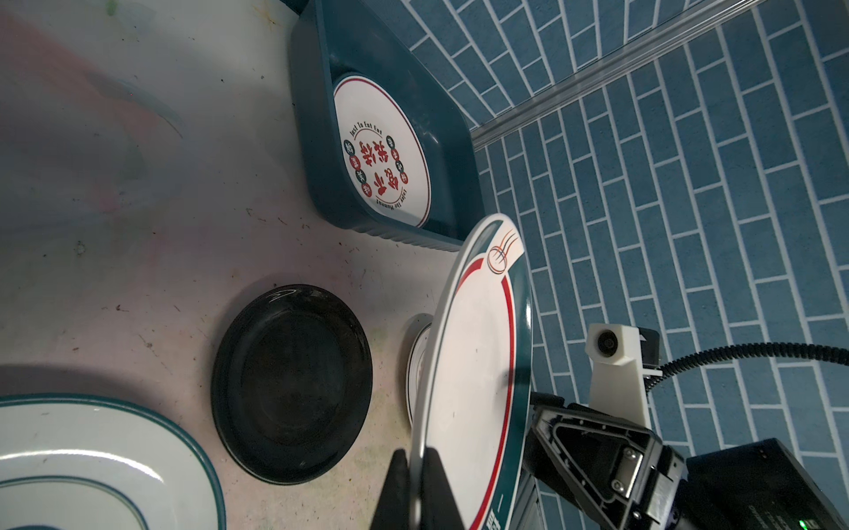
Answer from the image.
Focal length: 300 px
Question: Would you mind estimating how wide the black plate near (292, 383) is?
Answer: approx. 145 millimetres

Question: how far away is the teal-rimmed plate near (468, 381) from the camera in this shot
Answer: approx. 160 millimetres

Question: What's the depth of the black plate near (292, 383) in this frame?
Answer: approx. 254 millimetres

Question: Estimate the distance that separates the teal-rimmed plate near (468, 381) and the black plate near (292, 383).
Answer: approx. 165 millimetres

